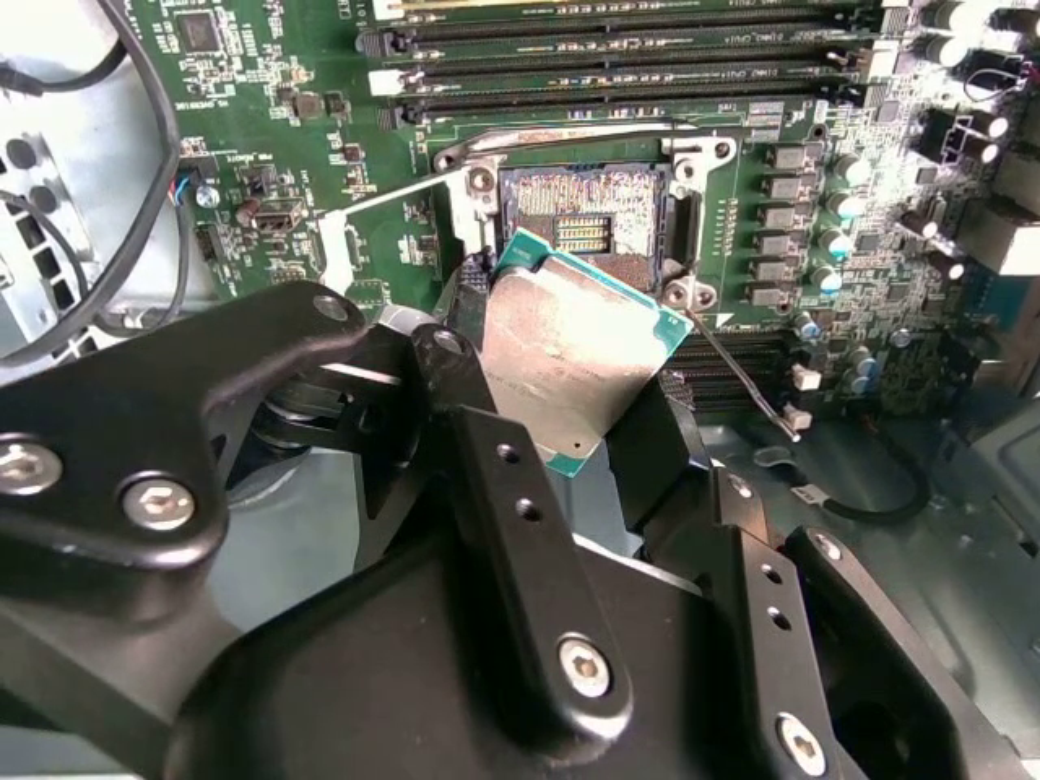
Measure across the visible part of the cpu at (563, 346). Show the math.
Physical size: about 4.3 cm
Opposite edges: (490, 286), (631, 402)
Size in pixels = sqrt((631 - 490)^2 + (402 - 286)^2) = 183 px
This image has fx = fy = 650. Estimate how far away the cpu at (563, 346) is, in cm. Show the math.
Depth = focal length * physical size / size in pixels = 650 * 4.3 / 183 = 15.3 cm
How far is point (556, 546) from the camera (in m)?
0.077
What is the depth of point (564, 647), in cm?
6.4
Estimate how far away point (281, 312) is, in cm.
10.0
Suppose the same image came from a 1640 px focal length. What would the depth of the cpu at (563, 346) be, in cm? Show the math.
Depth = focal length * physical size / size in pixels = 1640 * 4.3 / 183 = 38.5 cm
